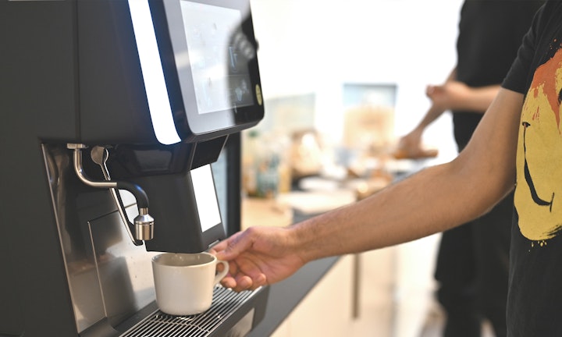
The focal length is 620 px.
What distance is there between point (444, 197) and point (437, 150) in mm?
1540

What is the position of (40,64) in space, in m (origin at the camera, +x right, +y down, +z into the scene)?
(-0.28, -0.12, 0.72)

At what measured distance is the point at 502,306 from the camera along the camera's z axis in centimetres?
202

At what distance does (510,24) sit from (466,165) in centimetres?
112

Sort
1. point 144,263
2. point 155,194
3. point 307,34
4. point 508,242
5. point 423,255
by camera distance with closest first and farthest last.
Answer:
1. point 155,194
2. point 144,263
3. point 508,242
4. point 307,34
5. point 423,255

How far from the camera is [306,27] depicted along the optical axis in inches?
97.7

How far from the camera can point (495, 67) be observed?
6.63 feet

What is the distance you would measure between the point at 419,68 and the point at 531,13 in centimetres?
153

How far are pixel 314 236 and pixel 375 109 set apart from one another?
6.80 feet

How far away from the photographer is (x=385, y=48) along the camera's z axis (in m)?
3.49

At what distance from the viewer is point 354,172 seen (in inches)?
99.7

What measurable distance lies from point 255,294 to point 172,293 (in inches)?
7.4

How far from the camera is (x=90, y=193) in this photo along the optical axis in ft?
2.68

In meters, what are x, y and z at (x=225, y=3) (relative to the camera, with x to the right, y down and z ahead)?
(-0.07, -0.22, 0.83)

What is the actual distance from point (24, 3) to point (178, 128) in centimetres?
23

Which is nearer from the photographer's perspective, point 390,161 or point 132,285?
point 132,285

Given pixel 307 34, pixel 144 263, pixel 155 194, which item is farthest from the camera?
pixel 307 34

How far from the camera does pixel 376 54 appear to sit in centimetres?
352

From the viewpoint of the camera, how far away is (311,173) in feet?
8.58

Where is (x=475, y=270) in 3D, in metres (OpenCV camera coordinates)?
(0.77, 0.40, 2.45)

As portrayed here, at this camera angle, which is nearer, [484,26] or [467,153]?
[467,153]

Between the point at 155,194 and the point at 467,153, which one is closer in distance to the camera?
the point at 155,194

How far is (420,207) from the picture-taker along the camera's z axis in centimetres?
103
